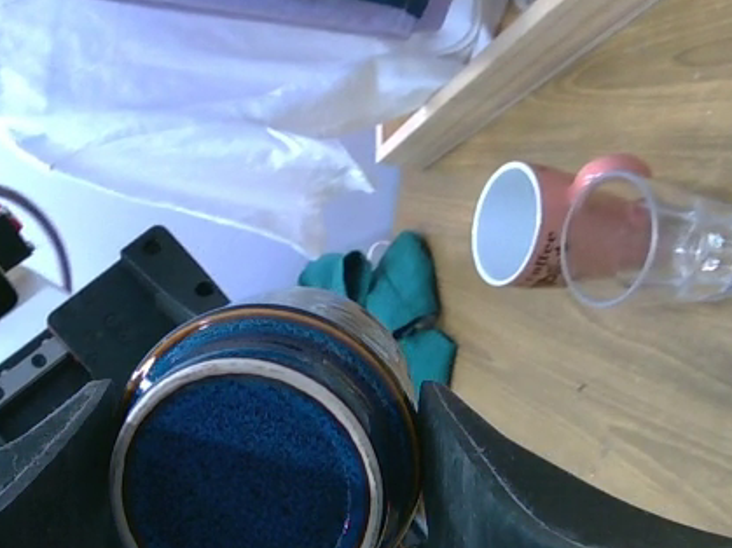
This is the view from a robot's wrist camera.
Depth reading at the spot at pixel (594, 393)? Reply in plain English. The spot at pixel (594, 393) is at a depth of 0.439 m.
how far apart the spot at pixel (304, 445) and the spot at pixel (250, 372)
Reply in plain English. From the spot at pixel (304, 445) to the spot at pixel (250, 372) it is 0.015 m.
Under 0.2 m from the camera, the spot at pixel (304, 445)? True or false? True
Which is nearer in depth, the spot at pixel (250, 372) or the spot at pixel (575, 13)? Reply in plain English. Of the spot at pixel (250, 372) and the spot at pixel (575, 13), the camera is closer to the spot at pixel (250, 372).
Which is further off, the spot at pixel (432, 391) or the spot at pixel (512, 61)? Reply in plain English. Measured from the camera, the farther of the spot at pixel (432, 391) and the spot at pixel (512, 61) is the spot at pixel (512, 61).
